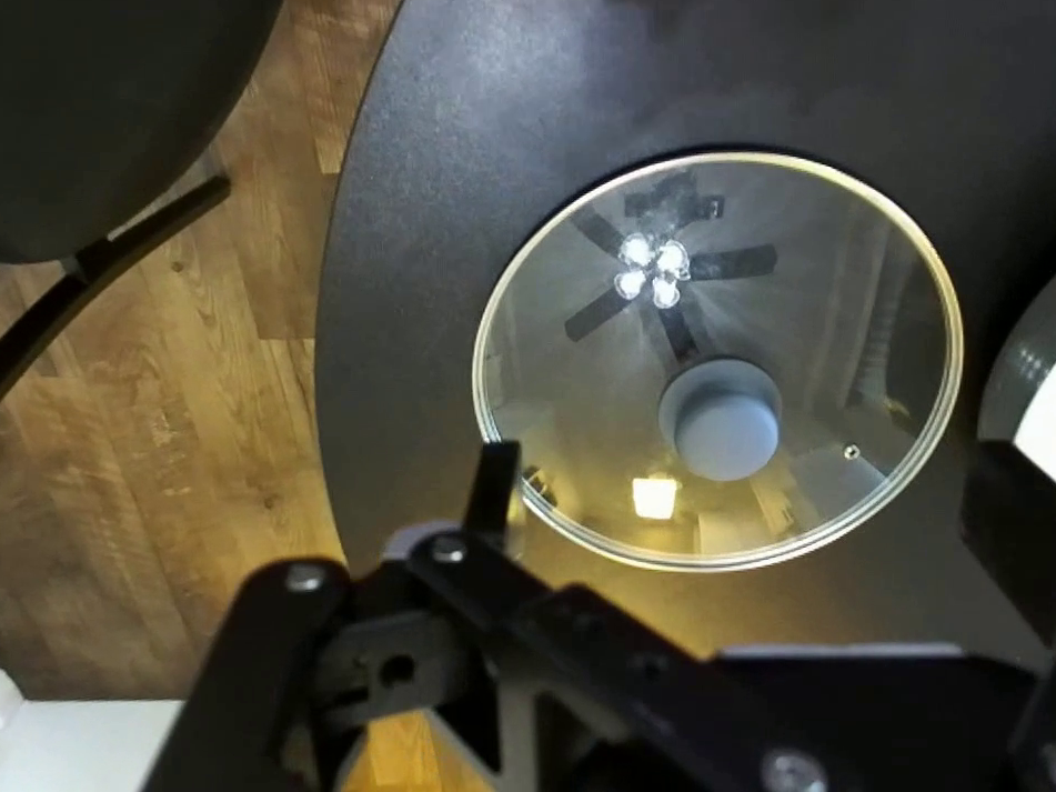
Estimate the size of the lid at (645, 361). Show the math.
Physical span: about 26.3 cm
Endpoints: (473, 361), (961, 361)
Span in pixels = 961 - 473 = 488 px
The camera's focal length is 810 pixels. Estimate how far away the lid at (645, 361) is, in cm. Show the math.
Depth = focal length * physical span / span in pixels = 810 * 26.3 / 488 = 43.7 cm
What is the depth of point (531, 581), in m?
0.11
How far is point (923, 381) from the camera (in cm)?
44.6
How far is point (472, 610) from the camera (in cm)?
10.1
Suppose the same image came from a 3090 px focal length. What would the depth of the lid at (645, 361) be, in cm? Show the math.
Depth = focal length * physical span / span in pixels = 3090 * 26.3 / 488 = 166.5 cm
